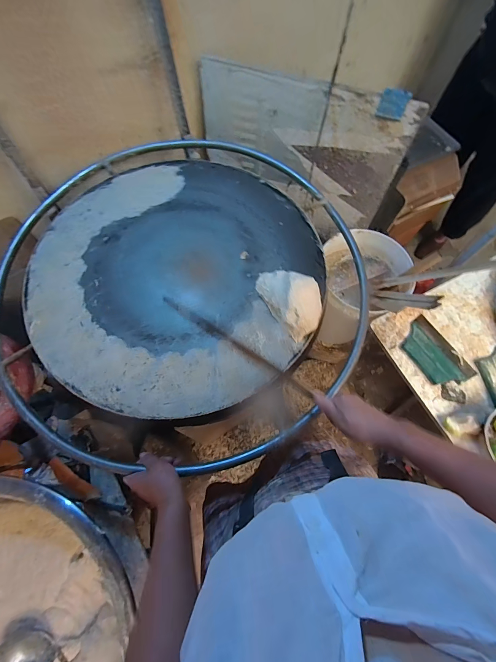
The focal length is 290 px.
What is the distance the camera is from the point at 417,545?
0.203 metres

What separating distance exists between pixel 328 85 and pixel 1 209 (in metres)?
0.964

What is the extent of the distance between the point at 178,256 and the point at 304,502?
519mm

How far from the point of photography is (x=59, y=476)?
65.2cm

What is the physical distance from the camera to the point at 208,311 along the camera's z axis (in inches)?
22.96

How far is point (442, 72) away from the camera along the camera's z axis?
1.190 meters

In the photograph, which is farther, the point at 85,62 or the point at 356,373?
the point at 356,373

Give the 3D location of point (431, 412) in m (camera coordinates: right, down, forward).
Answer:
(0.446, 0.198, 0.699)

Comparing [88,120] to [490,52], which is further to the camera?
[490,52]

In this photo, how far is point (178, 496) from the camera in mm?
450

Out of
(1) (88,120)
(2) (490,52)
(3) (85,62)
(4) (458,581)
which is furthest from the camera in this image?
(2) (490,52)

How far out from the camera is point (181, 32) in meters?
0.734

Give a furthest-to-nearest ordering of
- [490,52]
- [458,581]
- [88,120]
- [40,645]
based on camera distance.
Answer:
[490,52], [88,120], [40,645], [458,581]

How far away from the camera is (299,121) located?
0.819 meters

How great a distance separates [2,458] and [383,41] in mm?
1768

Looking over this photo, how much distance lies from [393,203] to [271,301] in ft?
2.906

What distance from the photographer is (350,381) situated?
1.386 meters

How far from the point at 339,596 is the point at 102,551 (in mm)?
448

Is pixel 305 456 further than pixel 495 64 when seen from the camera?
No

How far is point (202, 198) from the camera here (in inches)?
27.57

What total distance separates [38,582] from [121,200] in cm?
81.5

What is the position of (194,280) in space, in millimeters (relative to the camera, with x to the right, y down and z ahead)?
(-111, -105, 605)

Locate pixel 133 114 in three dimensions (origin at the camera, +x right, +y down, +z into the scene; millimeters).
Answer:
(-327, -617, 821)
